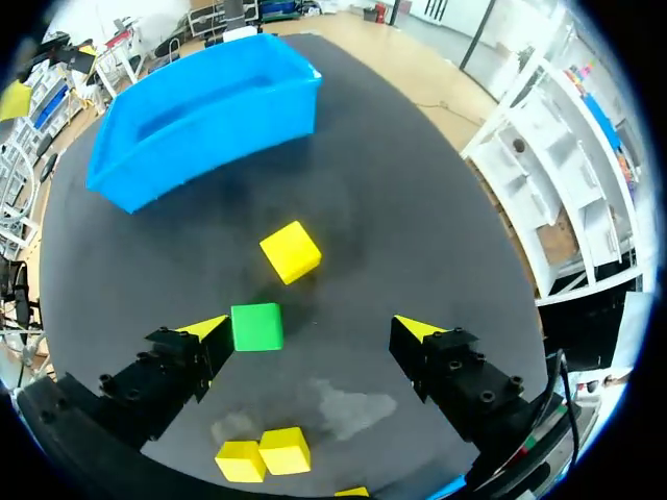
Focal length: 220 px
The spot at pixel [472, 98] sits 1461 millimetres from the camera.
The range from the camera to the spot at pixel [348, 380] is 139 millimetres.
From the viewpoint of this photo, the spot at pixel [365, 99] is 230 millimetres away.
